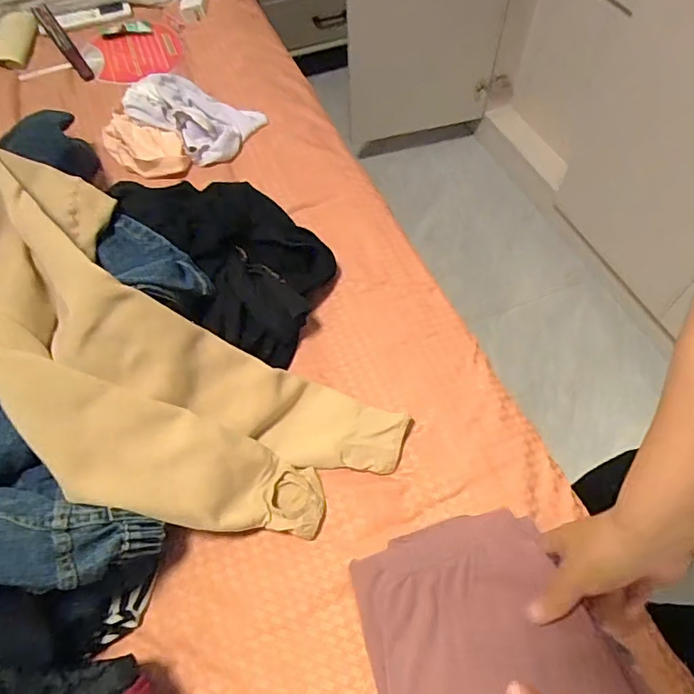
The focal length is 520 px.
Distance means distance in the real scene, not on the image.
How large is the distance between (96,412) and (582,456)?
1.042m

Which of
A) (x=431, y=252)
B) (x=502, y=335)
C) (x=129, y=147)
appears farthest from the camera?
(x=431, y=252)

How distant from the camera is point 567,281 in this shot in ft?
4.421

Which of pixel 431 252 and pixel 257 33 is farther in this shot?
pixel 431 252

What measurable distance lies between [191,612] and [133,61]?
1127 millimetres

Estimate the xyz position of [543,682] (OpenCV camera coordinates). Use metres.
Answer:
(0.151, 0.258, 0.398)

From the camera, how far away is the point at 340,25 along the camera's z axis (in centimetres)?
185.1

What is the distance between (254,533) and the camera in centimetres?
54.9

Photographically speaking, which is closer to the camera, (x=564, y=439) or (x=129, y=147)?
(x=129, y=147)

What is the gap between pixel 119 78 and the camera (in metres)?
1.054

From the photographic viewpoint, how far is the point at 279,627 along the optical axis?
0.506m

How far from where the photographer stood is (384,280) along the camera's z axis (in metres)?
0.727

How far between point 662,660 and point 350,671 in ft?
0.933

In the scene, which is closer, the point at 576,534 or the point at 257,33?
the point at 576,534

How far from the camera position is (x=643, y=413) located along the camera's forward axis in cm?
116.1

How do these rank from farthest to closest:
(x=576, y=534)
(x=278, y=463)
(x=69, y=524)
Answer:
(x=278, y=463), (x=69, y=524), (x=576, y=534)

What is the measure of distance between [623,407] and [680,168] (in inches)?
27.06

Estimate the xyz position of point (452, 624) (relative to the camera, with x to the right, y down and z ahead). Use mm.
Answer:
(88, 233, 434)

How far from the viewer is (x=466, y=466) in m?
0.569

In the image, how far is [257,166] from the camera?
86.6cm

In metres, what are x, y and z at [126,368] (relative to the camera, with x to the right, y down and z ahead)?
(-0.221, 0.022, 0.519)

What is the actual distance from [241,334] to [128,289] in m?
0.151

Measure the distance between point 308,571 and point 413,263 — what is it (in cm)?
43.8
